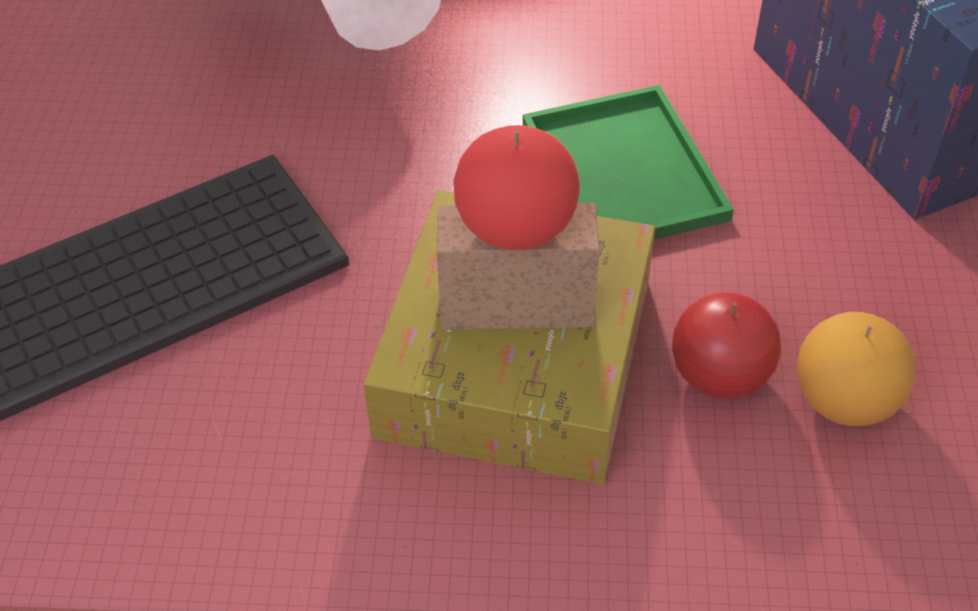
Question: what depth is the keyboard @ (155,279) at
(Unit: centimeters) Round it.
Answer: 96 cm

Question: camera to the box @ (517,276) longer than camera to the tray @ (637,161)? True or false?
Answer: false

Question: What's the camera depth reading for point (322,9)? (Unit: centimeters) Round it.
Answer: 119 cm

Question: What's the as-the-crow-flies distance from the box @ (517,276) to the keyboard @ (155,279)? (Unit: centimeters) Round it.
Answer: 29 cm

